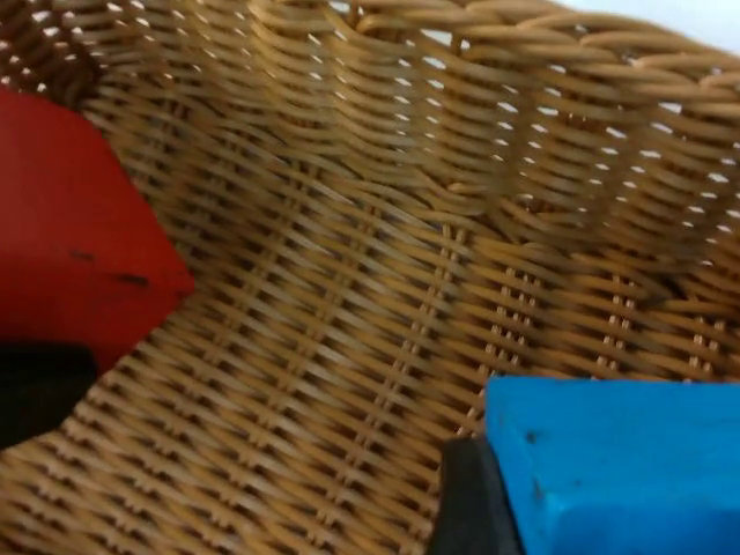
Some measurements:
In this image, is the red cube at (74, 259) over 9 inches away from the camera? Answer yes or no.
No.

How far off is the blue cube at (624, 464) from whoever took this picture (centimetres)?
The blue cube at (624, 464) sits about 8.9 centimetres away.

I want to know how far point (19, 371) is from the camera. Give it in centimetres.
It's roughly 11.8 centimetres from the lens.

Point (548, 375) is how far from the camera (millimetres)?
180 millimetres or so.

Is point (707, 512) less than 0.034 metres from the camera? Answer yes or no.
No.

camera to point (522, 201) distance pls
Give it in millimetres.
Close to 186 millimetres.

